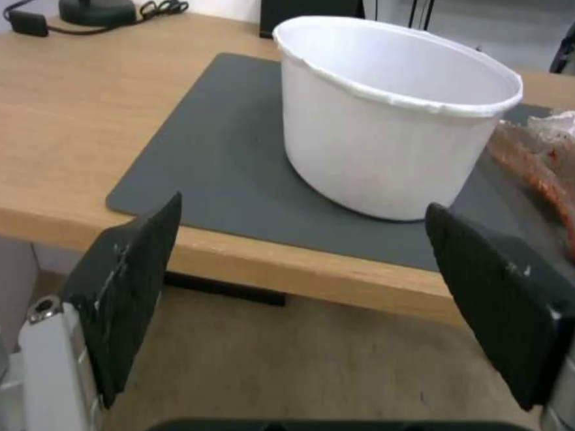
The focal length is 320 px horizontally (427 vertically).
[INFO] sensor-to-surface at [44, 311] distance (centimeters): 7.2
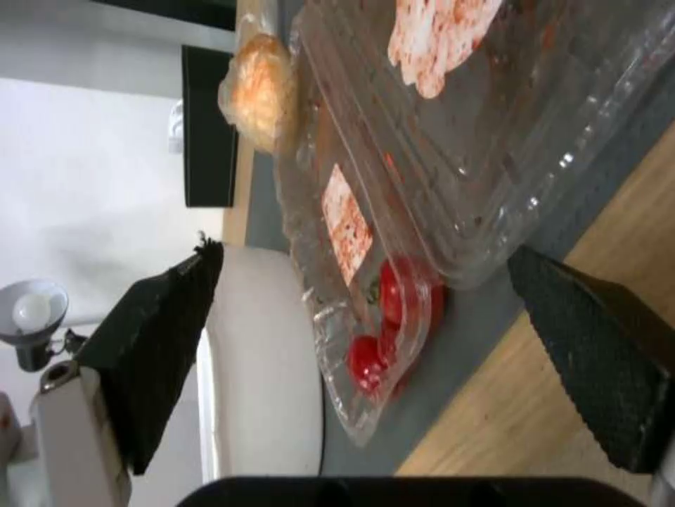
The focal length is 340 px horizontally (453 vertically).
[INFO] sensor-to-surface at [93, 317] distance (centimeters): 91.8
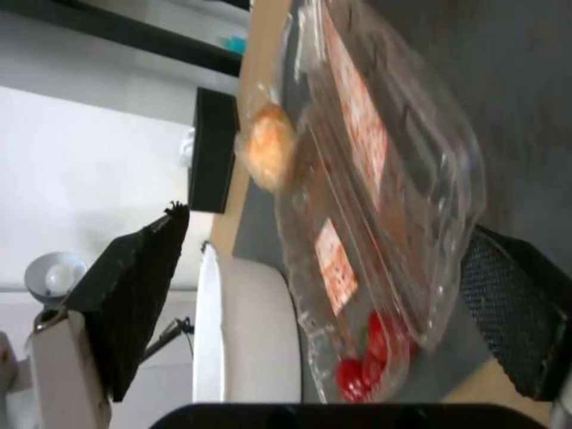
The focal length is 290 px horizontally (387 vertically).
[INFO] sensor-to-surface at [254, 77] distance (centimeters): 57.5
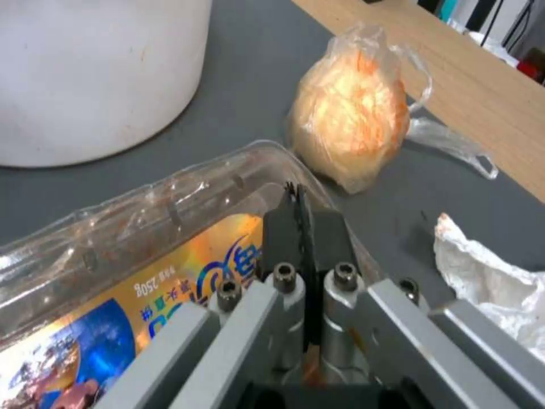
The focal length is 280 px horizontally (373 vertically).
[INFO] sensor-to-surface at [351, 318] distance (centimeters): 9.2
